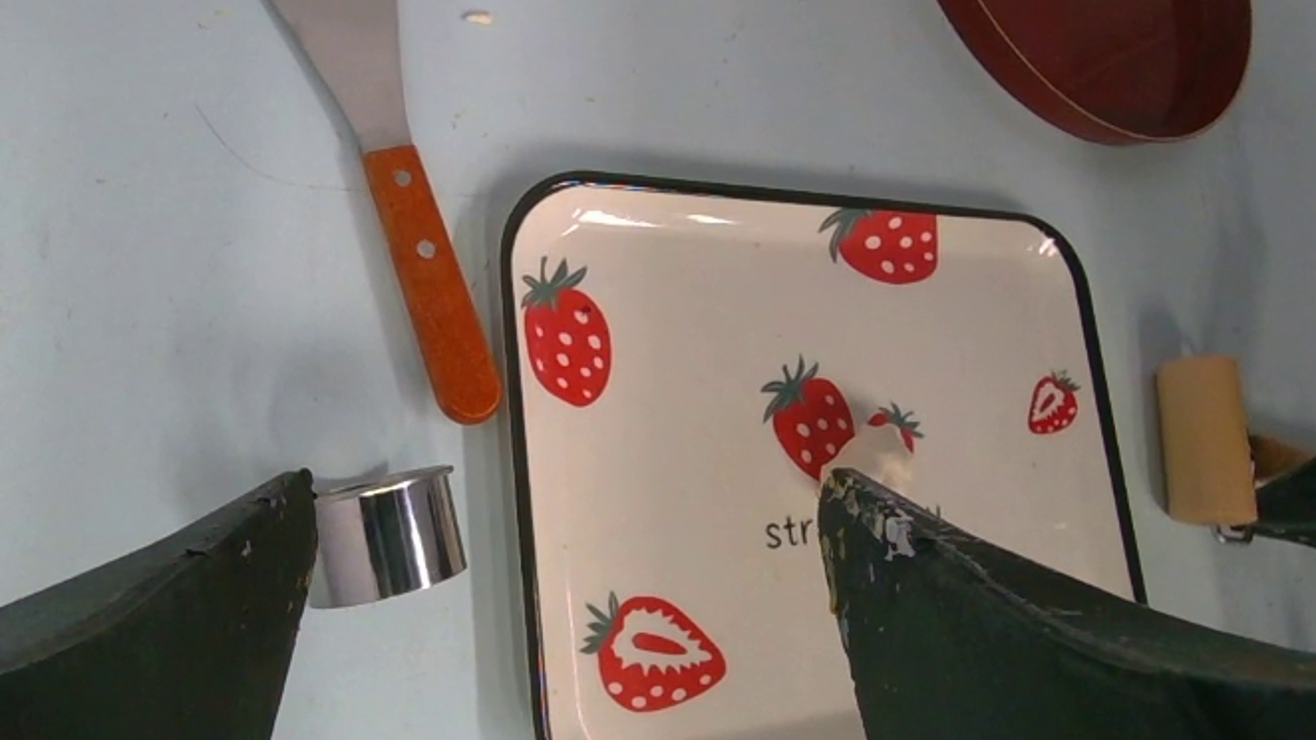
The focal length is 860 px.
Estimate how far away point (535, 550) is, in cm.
34.5
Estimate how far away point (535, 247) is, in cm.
36.6
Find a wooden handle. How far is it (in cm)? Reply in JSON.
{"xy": [418, 243], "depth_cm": 33.9}
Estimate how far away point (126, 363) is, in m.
0.30
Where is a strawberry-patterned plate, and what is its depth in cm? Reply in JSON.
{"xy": [746, 327], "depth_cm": 40.6}
